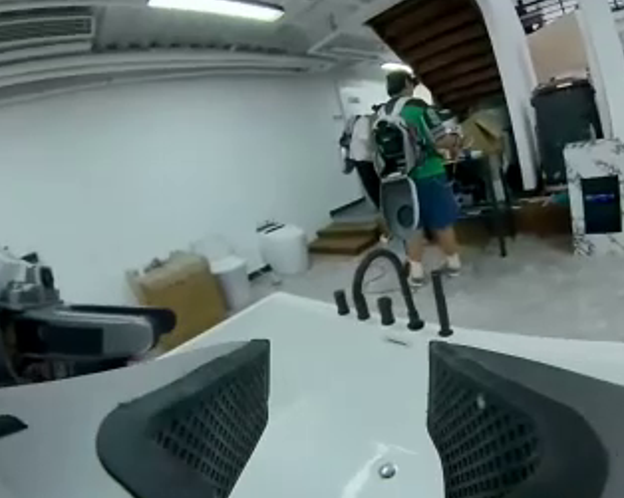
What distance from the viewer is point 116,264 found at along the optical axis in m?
2.761

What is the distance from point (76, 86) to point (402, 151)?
3.043 m

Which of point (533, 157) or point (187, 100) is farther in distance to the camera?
point (187, 100)

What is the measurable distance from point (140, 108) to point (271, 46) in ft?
6.310

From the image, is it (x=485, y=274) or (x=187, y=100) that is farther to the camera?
(x=187, y=100)

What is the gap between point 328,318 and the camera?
1.124 metres

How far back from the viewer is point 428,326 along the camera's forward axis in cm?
87.0

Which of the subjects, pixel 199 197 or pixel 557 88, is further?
pixel 199 197

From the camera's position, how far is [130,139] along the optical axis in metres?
2.773

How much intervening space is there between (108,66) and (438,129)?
288.0 centimetres

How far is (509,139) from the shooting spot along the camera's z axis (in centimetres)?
267.3

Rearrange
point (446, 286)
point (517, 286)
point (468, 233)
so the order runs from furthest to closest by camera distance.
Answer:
point (468, 233) → point (446, 286) → point (517, 286)

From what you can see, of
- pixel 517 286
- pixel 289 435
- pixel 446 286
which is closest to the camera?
pixel 289 435

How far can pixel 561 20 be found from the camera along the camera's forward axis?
217.5cm

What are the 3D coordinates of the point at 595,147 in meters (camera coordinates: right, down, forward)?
(1.912, -0.624, 1.438)

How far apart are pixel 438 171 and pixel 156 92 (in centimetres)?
304.1

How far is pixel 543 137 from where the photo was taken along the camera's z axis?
2.148 m

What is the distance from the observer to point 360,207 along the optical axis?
472.1cm

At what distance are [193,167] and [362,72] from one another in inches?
145.09

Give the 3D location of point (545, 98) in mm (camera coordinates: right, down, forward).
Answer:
(2078, -1297, 1987)

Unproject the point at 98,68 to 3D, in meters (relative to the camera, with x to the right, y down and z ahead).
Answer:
(-1.973, -1.528, 2.125)

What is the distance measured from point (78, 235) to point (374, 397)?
295.1cm

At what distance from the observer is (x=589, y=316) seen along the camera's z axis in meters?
1.258
